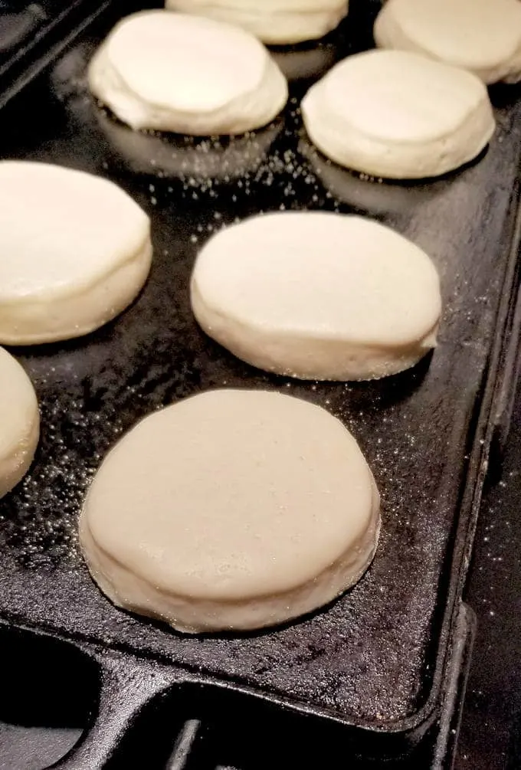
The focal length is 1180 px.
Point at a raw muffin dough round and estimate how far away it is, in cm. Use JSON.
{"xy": [231, 512], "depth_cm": 33.9}
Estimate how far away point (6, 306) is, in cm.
38.7
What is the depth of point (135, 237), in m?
0.414
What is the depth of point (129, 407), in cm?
38.5
